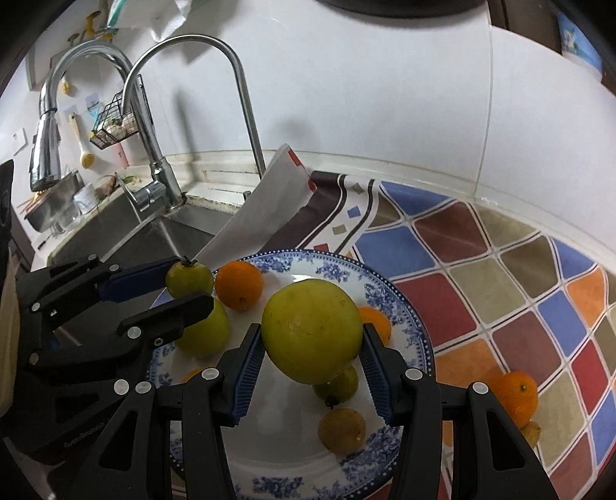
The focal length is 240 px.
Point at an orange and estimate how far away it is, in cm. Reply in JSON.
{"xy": [238, 285], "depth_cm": 17.8}
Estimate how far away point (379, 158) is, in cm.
25.7
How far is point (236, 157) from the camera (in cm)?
37.1
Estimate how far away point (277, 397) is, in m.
0.142
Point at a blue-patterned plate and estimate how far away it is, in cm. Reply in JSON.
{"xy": [277, 455], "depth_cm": 11.1}
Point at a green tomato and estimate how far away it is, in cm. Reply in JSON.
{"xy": [187, 276], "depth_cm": 12.2}
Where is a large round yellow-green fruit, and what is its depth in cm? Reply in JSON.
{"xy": [311, 323], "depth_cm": 9.8}
